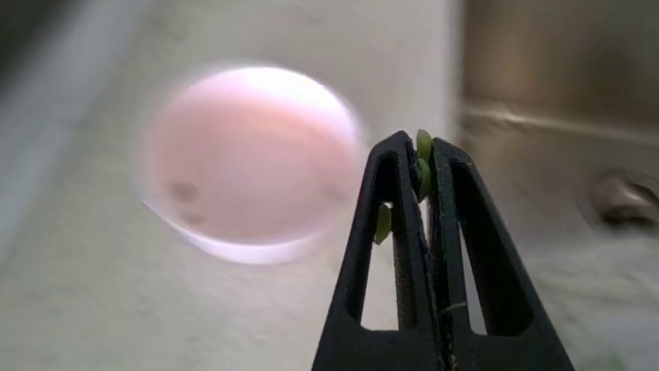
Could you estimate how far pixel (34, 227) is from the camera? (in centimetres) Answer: I'd estimate 34.6cm.
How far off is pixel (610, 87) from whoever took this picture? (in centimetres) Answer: Depth: 65.3cm.
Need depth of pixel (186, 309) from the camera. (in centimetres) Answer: I'd say 32.2cm.
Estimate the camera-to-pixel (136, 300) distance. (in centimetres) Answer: I'd estimate 32.5cm.
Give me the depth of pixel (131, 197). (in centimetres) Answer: Somewhere near 36.2cm.
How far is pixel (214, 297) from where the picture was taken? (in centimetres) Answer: 32.7cm, roughly.
